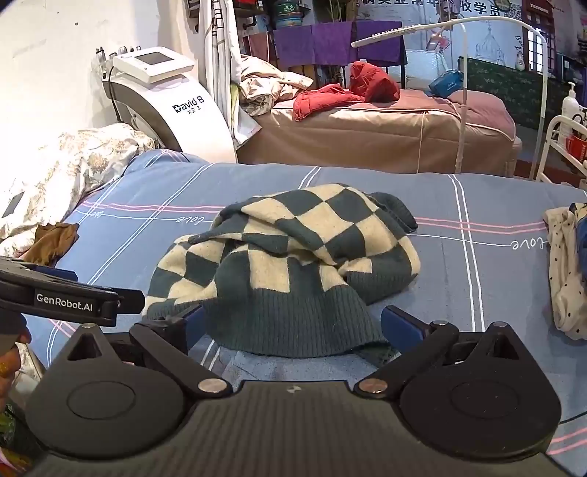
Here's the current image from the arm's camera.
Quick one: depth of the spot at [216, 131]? 1119 mm
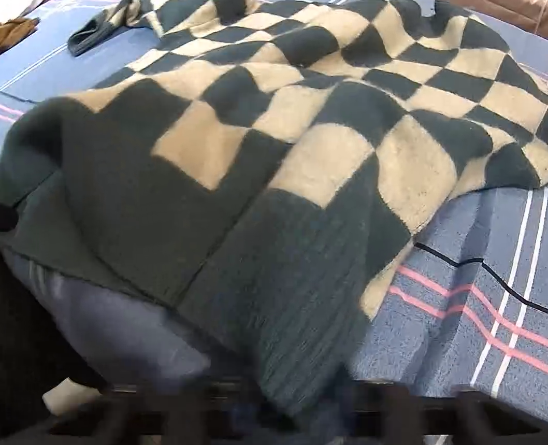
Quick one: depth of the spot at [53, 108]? 227 mm
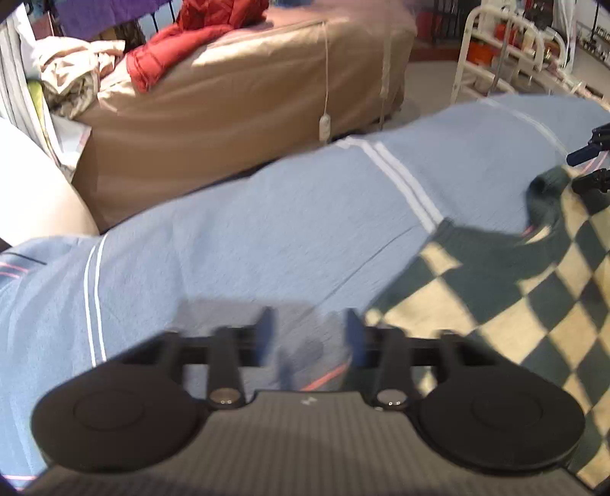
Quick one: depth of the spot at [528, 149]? 277 mm
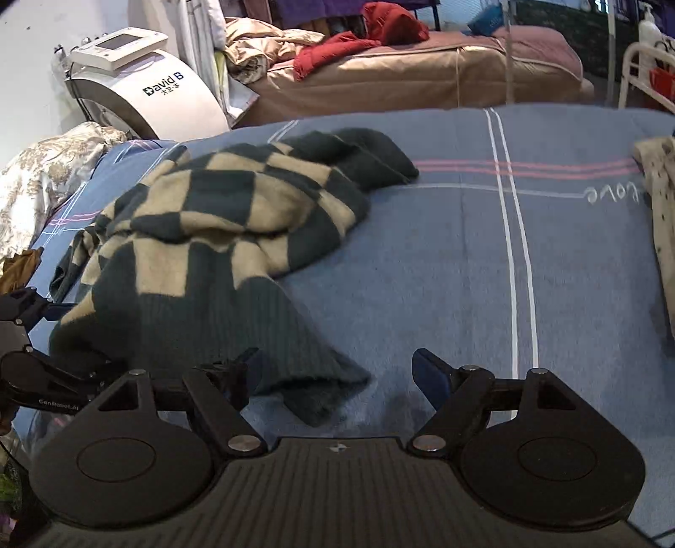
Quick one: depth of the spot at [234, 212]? 218 mm
